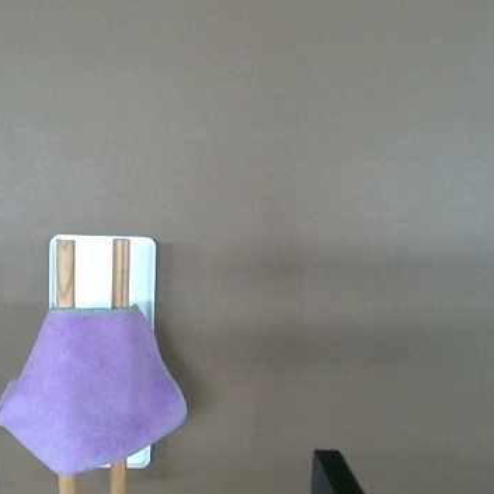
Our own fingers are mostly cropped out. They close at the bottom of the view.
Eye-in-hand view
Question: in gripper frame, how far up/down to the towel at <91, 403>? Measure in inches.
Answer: Move the gripper 2.6 inches down.

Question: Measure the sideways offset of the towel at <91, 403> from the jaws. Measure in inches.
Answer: I'd say 2.6 inches to the left.

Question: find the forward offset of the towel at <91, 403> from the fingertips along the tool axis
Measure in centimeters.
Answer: Approximately 26.6 centimeters.

